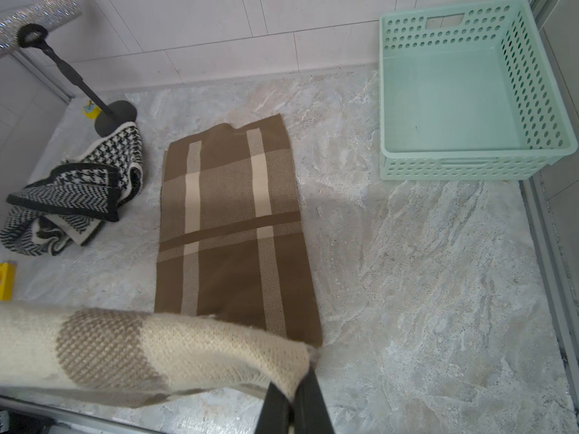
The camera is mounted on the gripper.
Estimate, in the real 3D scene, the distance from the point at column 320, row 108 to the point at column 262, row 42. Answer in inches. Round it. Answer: 8 inches
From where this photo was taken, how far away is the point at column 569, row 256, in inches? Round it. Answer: 13 inches
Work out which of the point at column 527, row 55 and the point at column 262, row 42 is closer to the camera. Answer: The point at column 527, row 55
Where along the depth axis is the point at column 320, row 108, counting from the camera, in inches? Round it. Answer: 21 inches
